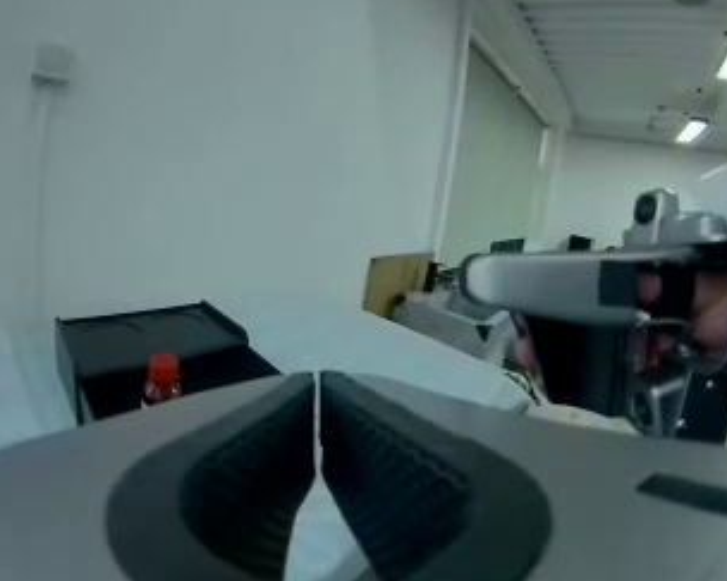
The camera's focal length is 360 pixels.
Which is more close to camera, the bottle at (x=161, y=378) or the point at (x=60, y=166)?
bottle at (x=161, y=378)
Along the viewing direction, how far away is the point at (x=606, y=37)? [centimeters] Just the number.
218.1
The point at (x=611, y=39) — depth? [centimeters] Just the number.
219.2
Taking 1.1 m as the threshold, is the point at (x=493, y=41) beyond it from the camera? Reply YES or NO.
YES.
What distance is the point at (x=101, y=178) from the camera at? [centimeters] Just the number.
68.6
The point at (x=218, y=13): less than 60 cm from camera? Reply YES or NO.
NO.
